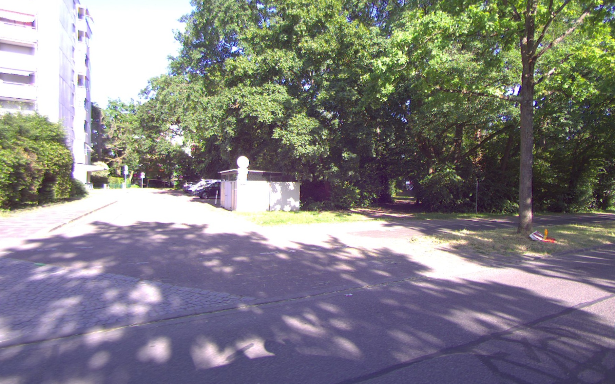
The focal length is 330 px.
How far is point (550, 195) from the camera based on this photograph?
25.3 meters

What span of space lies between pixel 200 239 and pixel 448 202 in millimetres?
18974

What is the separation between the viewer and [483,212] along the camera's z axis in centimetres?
1877

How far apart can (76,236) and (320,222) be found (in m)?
7.56

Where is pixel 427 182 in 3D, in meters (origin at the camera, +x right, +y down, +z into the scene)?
(8.32, -0.62, 23.19)

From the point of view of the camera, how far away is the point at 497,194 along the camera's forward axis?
922 inches

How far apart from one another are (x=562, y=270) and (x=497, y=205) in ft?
60.4

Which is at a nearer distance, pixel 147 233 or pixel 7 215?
pixel 147 233

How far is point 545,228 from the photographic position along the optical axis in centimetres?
1207

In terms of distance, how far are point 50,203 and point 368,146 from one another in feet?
51.0

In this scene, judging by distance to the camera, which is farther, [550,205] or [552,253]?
[550,205]

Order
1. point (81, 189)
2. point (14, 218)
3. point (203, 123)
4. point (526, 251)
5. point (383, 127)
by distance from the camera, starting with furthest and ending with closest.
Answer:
point (203, 123)
point (81, 189)
point (383, 127)
point (14, 218)
point (526, 251)

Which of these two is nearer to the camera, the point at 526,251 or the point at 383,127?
the point at 526,251

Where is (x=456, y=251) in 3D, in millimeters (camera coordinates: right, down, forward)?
(3716, 1433, 8366)

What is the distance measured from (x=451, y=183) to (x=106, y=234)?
19512 millimetres

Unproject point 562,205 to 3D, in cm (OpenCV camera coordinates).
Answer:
(1838, 94, 2408)

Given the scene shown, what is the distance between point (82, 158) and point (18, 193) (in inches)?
1398

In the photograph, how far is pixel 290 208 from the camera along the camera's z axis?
1819cm

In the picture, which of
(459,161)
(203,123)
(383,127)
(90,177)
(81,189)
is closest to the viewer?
(383,127)

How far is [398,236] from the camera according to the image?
10134 millimetres

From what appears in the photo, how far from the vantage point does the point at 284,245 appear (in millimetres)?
8165

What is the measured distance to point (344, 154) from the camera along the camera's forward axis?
1705 centimetres

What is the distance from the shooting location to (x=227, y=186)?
19578 millimetres
